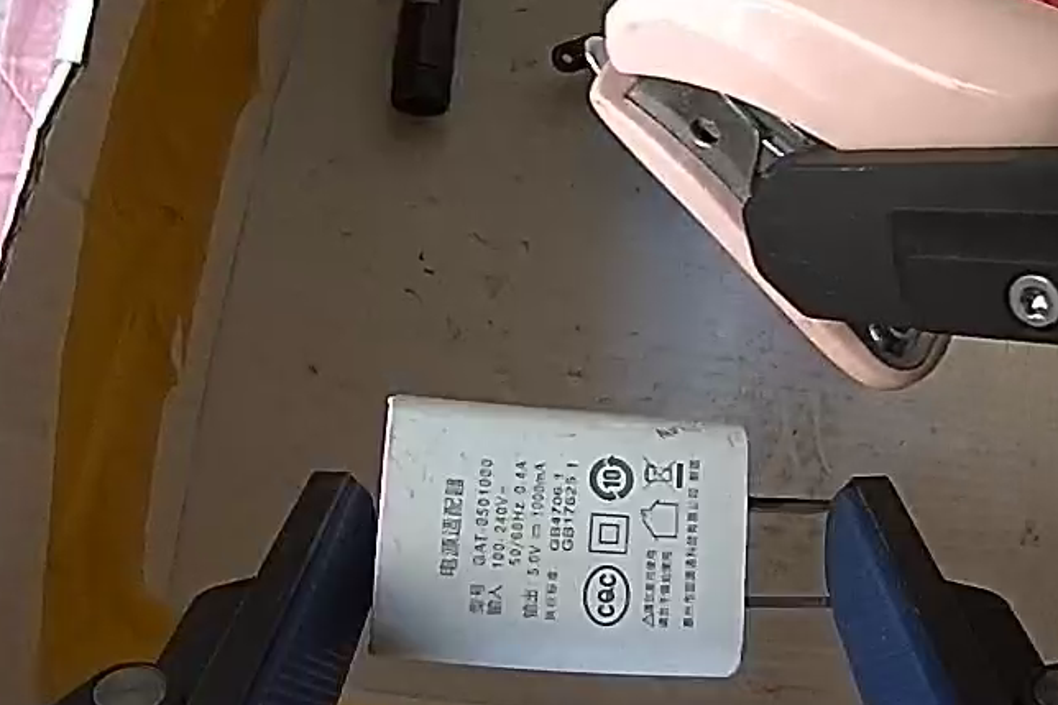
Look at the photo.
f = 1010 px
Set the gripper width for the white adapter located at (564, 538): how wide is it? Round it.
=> 4 cm
